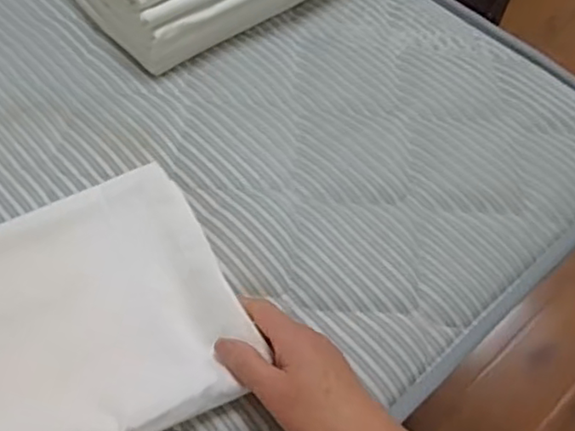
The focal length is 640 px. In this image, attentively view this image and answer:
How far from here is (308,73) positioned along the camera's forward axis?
2.189 ft

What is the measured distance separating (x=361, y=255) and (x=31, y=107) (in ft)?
1.103

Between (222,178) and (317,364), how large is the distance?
210 mm

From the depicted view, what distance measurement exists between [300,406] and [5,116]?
0.384 metres

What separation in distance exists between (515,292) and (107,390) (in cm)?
35.1

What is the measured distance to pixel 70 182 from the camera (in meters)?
0.533

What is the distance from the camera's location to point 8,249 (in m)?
0.476

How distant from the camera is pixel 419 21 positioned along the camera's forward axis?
2.463 ft

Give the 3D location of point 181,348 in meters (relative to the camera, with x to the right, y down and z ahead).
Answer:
(-0.077, 0.095, 0.449)

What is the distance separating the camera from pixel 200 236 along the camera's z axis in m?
0.496

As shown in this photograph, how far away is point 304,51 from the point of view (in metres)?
0.686

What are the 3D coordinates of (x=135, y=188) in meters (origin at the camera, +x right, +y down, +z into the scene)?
(-0.127, -0.023, 0.515)

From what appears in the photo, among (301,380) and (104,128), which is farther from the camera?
(104,128)

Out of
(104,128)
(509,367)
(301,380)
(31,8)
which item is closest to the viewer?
(301,380)

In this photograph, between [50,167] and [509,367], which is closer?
[50,167]

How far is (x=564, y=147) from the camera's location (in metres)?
0.675

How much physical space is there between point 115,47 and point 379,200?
1.030ft

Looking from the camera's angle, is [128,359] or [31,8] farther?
[31,8]

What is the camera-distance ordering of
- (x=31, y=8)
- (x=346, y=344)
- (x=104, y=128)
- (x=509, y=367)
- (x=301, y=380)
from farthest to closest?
(x=509, y=367)
(x=31, y=8)
(x=104, y=128)
(x=346, y=344)
(x=301, y=380)

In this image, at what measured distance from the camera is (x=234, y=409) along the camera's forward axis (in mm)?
462

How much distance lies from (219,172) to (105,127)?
11.7cm

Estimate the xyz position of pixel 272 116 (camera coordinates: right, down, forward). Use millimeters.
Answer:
(-17, -97, 623)

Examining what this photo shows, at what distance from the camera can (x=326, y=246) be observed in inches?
21.52
